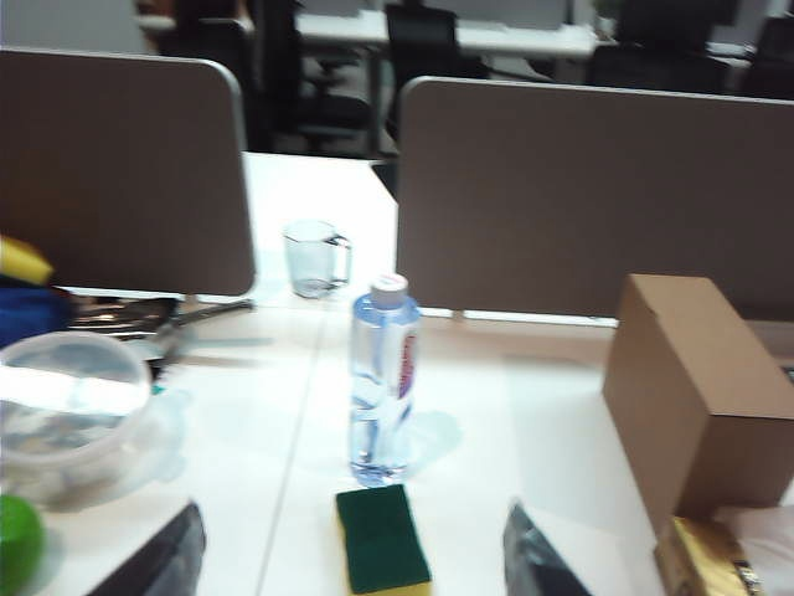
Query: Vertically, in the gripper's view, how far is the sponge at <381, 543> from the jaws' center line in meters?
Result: 0.351 m down
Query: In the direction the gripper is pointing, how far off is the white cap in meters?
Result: 0.358 m
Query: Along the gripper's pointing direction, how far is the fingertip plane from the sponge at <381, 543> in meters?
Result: 0.268 m
